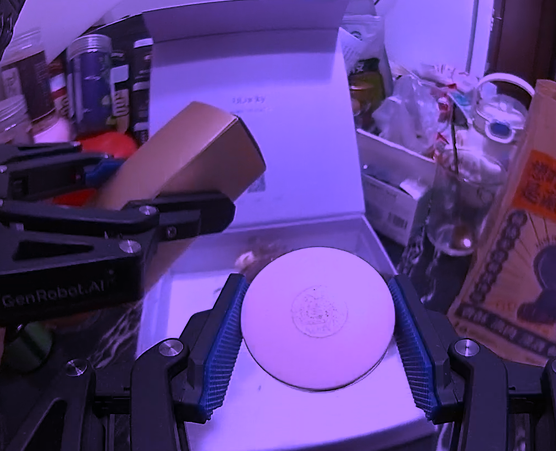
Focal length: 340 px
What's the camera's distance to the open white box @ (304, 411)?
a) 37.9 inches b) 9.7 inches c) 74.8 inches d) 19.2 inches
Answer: b)
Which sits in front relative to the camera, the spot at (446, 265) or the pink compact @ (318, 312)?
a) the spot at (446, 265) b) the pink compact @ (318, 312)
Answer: b)
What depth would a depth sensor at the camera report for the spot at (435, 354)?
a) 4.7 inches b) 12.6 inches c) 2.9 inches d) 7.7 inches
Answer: c)
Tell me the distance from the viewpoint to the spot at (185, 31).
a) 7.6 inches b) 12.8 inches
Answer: b)
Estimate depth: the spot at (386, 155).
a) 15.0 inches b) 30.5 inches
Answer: a)
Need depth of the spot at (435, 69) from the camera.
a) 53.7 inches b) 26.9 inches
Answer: b)
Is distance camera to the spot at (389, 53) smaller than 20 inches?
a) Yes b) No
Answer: b)
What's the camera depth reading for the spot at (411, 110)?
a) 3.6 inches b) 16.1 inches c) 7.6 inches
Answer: b)
